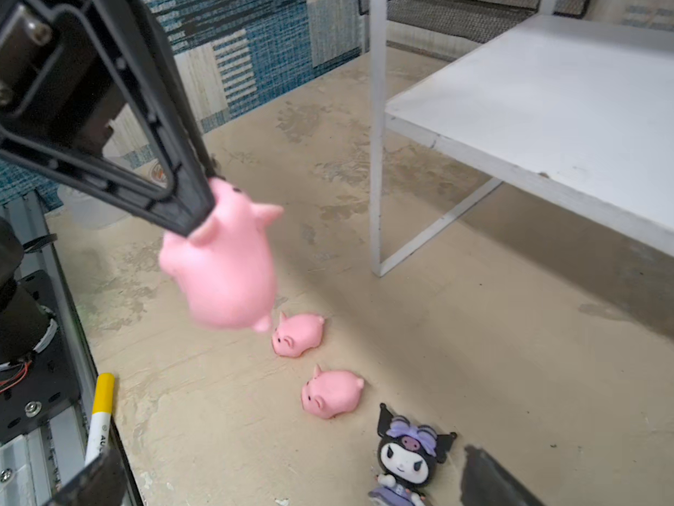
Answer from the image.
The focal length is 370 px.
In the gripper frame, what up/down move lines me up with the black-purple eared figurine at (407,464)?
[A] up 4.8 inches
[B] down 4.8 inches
B
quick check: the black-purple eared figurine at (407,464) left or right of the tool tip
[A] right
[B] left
A
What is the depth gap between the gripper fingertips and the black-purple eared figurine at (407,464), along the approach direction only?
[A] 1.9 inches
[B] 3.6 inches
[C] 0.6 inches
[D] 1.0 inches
B
